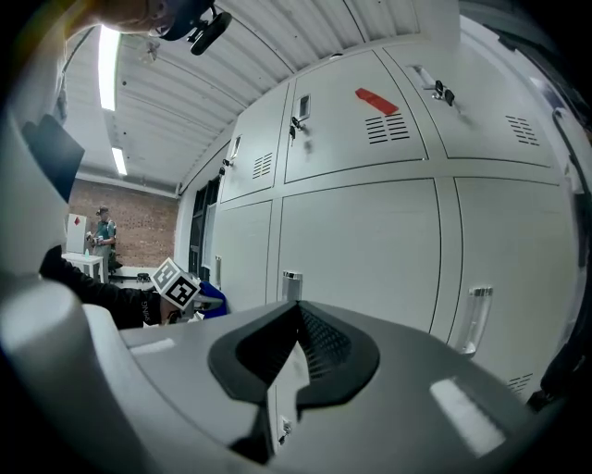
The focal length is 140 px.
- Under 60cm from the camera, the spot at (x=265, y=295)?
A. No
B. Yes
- B.
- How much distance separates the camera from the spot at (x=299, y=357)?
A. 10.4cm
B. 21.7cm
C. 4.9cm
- B.
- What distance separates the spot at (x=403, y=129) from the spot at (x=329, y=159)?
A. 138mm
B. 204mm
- A.
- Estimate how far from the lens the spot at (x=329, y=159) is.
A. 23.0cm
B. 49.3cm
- A.
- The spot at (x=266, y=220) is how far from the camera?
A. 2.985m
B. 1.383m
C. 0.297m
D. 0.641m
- C.
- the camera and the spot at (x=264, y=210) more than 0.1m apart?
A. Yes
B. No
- A.
